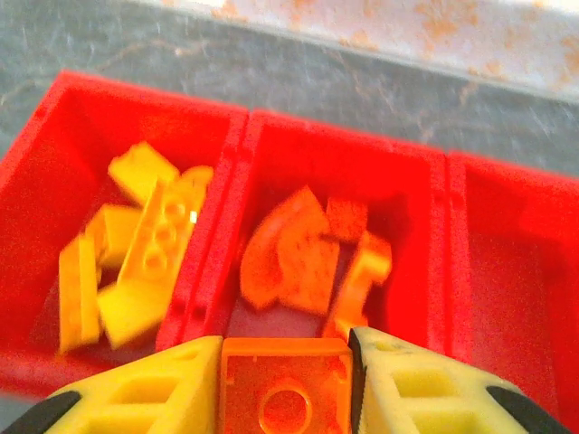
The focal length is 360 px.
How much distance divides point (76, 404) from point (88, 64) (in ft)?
1.142

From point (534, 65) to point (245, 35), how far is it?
0.294 metres

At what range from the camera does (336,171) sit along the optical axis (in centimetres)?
23.9

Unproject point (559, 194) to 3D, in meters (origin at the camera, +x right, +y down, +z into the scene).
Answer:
(0.166, -0.014, 0.213)

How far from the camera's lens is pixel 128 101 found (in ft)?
0.707

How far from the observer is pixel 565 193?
0.212 m

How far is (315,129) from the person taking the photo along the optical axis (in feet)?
0.694

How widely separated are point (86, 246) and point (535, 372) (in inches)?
11.98

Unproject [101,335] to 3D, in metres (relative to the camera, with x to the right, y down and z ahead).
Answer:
(-0.113, 0.073, 0.218)

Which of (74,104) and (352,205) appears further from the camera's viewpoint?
(352,205)

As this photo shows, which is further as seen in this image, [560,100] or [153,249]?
[560,100]

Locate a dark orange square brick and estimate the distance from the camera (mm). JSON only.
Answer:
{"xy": [285, 398], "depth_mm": 81}

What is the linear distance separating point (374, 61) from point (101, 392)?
0.368 m

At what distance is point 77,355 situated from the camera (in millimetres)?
208

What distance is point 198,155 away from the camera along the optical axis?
25.1 centimetres

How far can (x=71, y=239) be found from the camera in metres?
0.245

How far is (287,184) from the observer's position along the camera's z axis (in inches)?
10.37

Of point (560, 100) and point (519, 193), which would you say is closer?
point (519, 193)
